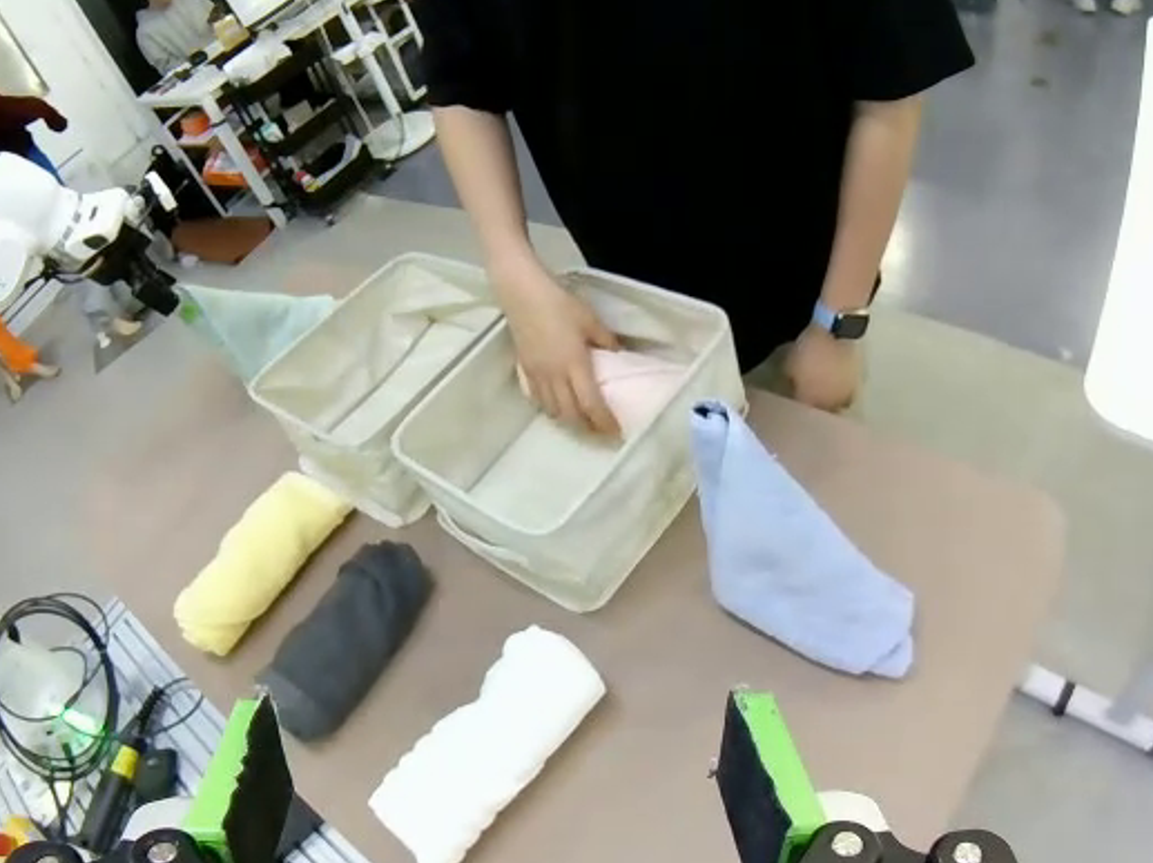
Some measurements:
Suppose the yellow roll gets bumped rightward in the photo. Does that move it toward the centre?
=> yes
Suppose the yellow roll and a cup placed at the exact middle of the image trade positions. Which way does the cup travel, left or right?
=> left
